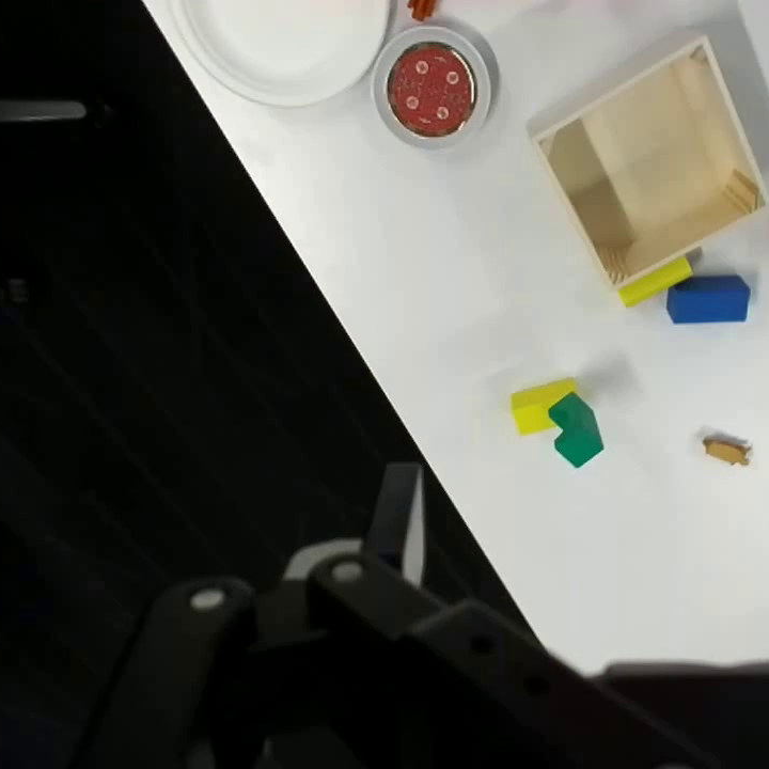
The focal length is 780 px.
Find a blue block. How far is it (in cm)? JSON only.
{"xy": [706, 300], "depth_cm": 63.6}
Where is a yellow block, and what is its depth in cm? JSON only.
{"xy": [673, 273], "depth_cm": 62.6}
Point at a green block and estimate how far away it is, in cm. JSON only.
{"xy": [578, 444], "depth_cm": 63.0}
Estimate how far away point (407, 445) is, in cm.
158.2
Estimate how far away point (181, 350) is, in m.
1.465
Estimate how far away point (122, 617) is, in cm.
177.4
